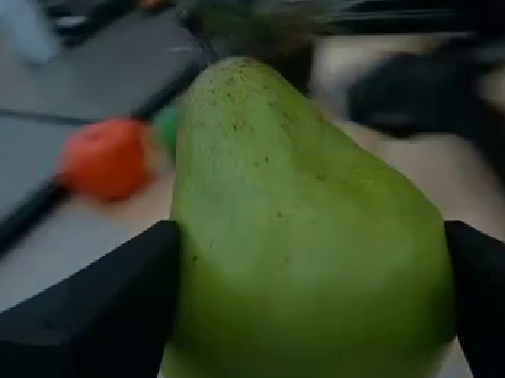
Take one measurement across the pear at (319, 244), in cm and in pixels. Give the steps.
Actual size ≈ 5.3 cm
Edge pixels: (182, 237), (448, 252)
Apparent size = sqrt((448 - 182)^2 + (252 - 237)^2) = 266 px
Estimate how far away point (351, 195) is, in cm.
9.3
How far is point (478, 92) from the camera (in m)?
0.185
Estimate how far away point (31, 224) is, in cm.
42.7
